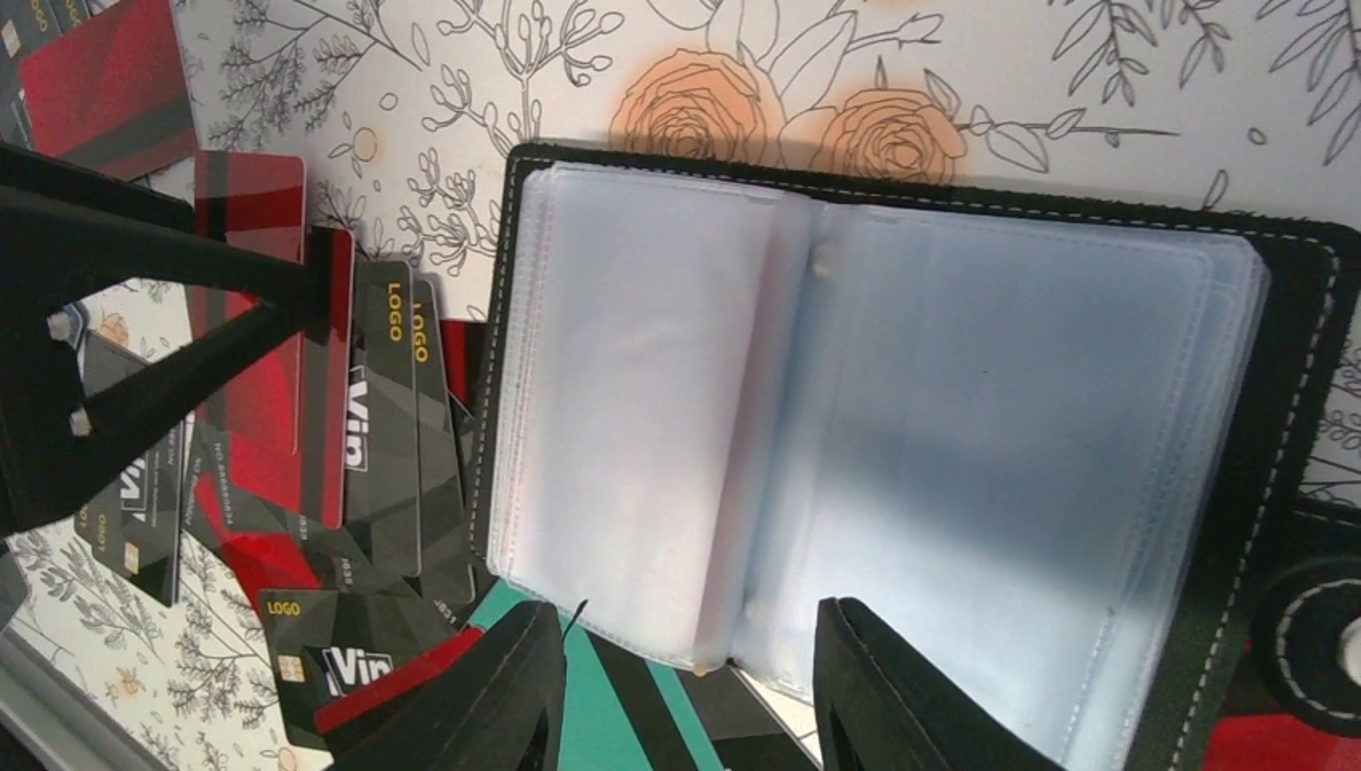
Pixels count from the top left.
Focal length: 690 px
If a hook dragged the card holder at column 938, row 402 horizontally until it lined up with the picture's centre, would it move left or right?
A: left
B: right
A

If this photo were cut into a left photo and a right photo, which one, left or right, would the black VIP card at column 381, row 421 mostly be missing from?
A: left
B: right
B

